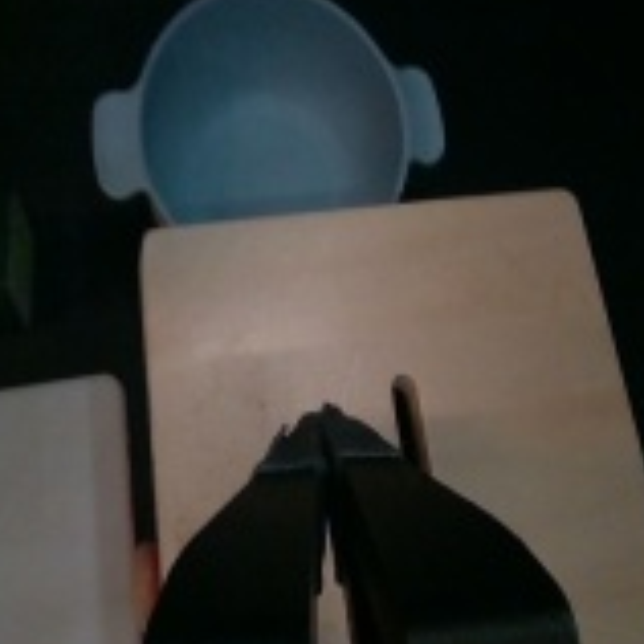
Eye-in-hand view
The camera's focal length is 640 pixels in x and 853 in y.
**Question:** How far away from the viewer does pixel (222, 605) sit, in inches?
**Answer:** 3.0

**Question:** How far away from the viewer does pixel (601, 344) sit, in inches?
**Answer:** 9.0

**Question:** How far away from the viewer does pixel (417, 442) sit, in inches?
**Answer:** 8.2

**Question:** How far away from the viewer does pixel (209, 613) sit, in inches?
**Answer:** 2.9

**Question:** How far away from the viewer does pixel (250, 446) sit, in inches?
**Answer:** 7.7

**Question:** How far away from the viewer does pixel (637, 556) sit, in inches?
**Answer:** 8.0

